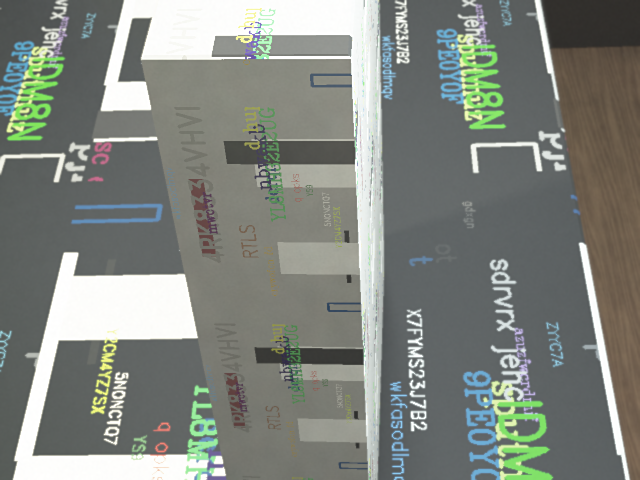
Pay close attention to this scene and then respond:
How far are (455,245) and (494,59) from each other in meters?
0.164

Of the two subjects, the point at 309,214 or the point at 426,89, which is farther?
the point at 426,89

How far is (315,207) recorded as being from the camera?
0.319m

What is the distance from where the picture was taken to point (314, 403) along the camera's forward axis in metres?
0.385

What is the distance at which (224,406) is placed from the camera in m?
0.390

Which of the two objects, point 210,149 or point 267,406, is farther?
point 267,406

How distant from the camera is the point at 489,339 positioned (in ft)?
1.903

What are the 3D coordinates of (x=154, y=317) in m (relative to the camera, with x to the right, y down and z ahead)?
(-0.085, 0.040, 0.602)

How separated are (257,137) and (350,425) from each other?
13.0 centimetres

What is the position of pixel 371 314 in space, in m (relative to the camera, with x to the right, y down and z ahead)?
(0.019, 0.028, 0.434)

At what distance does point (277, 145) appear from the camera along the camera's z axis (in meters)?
0.304

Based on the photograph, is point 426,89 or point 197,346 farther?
point 426,89

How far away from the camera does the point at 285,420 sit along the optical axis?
1.291ft

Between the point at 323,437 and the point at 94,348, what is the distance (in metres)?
0.223

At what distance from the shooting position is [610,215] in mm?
1696

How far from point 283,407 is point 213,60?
14.4cm

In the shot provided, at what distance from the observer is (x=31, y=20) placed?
0.791m

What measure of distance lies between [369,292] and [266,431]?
6.1 centimetres

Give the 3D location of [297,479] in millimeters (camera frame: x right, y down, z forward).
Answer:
(-8, 86, 420)

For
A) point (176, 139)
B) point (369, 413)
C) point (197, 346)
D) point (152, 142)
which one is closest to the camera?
point (176, 139)

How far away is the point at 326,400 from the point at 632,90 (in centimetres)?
161.4

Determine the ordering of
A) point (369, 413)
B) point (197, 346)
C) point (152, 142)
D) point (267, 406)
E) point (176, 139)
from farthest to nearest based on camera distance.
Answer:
point (152, 142) → point (197, 346) → point (369, 413) → point (267, 406) → point (176, 139)

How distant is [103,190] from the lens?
0.670 meters
